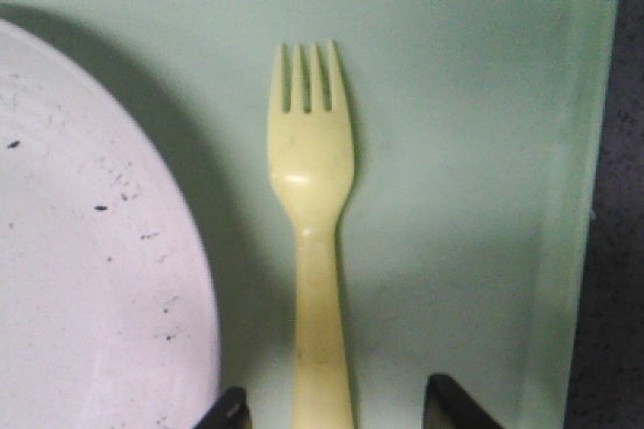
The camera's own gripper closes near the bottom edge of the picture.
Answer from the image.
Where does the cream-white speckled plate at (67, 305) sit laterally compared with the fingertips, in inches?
3.4 in to the left
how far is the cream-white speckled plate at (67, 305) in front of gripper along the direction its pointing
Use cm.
6.7 cm
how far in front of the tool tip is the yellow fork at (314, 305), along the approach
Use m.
0.063 m
